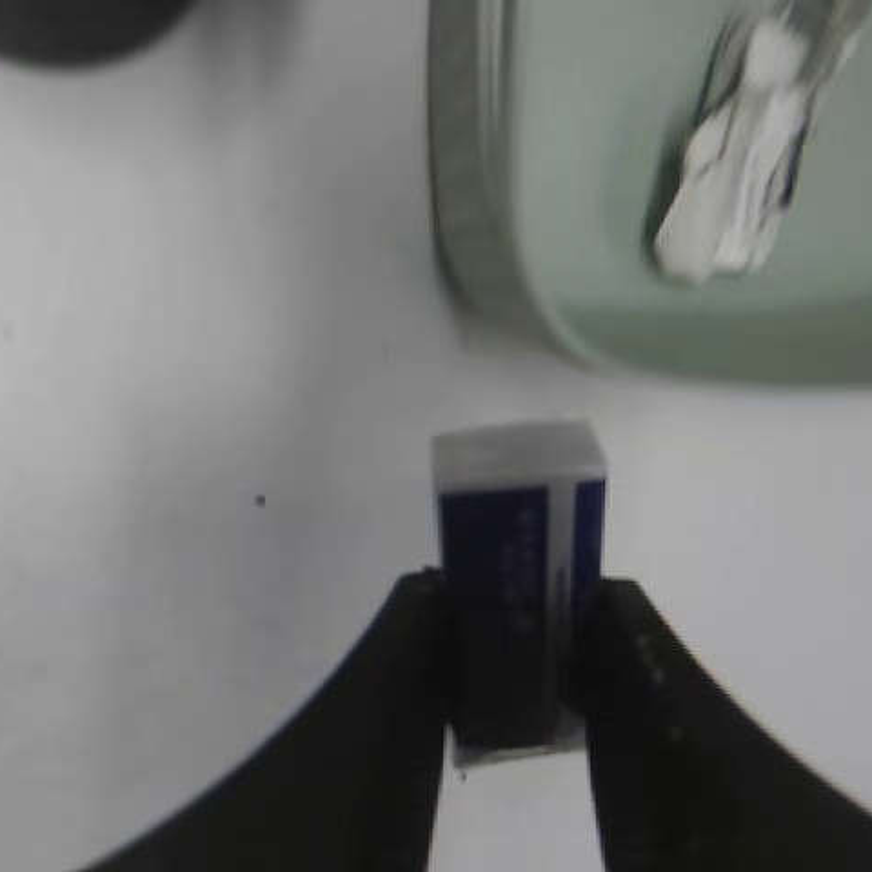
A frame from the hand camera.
Operator: Is the eraser small enough across to fit a 29 mm opening?
Robot: yes
